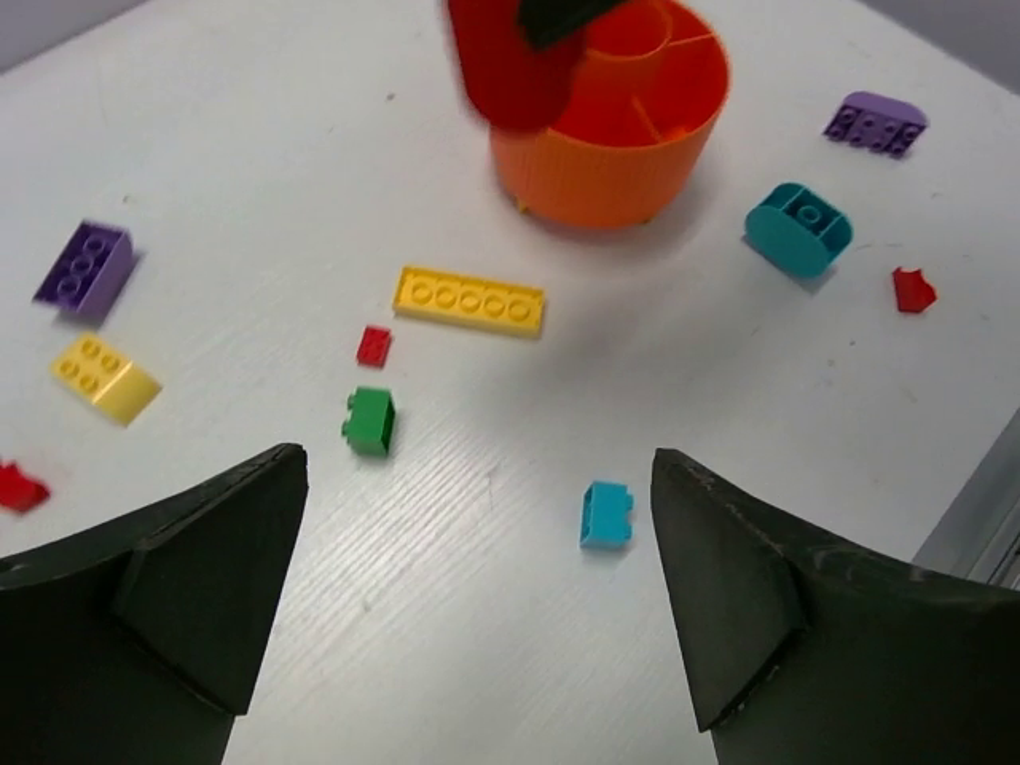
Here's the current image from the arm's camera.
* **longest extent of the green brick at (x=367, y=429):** 1.5 inches
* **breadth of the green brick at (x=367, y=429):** 1.0 inches
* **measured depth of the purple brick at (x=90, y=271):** 15.4 inches
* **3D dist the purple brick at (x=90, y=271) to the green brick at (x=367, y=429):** 8.4 inches
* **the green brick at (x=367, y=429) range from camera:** 13.7 inches
